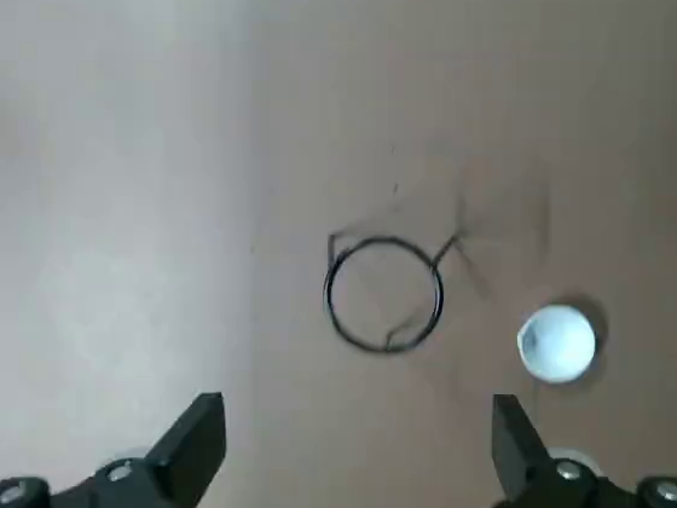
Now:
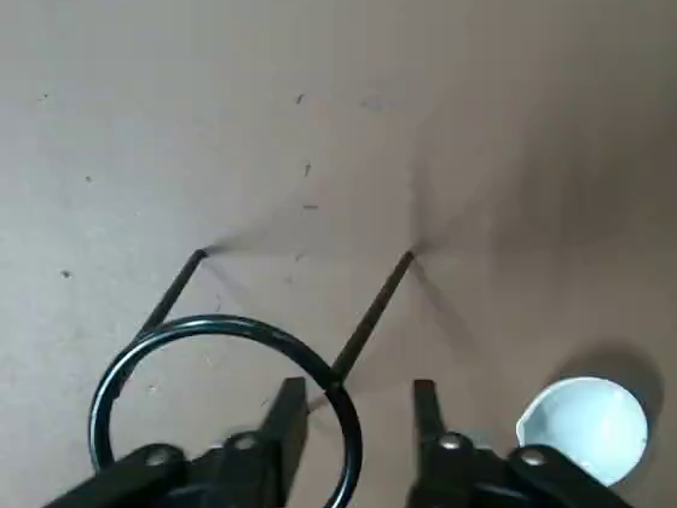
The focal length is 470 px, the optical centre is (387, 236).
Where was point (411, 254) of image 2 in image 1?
[454, 238]
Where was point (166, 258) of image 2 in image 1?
[312, 239]
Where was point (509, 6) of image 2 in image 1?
[507, 100]
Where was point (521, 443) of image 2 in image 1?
[521, 348]
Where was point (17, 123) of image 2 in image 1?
[236, 163]
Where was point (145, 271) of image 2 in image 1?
[300, 247]
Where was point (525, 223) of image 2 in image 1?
[519, 218]
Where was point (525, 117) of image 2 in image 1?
[517, 159]
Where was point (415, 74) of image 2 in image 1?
[456, 136]
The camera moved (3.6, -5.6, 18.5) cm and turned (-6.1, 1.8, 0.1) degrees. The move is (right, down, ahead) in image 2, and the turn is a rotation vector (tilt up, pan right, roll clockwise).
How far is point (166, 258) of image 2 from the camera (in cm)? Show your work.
In image 1: (312, 239)
Lens distortion: small
Corrected for the turn = (312, 239) rotated by (6.1, -1.8, -0.1) degrees = (296, 189)
Disparity in x = 296 - 166 = 130 px
Pixels from centre = 296 - 387 = -91 px
Depth = (focal length * move right - pixels from centre * move ahead) / disparity = (470 * 3.6 - (-91) * 18.5) / 130 = (1692 - (-1683.5)) / 130 = 3375.5 / 130 = 26.0 cm
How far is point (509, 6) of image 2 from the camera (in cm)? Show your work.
In image 1: (507, 100)
Lens distortion: small
Corrected for the turn = (507, 100) rotated by (6.1, -1.8, -0.1) degrees = (495, 45)
Disparity in y = 45 - 6 = 39 px
Pixels from centre = 45 - 236 = -191 px
Depth = (focal length * move down - pixels from centre * move ahead) / disparity = (470 * (-5.6) - (-191) * 18.5) / 39 = (-2632 - (-3533.5)) / 39 = 901.5 / 39 = 23.1 cm
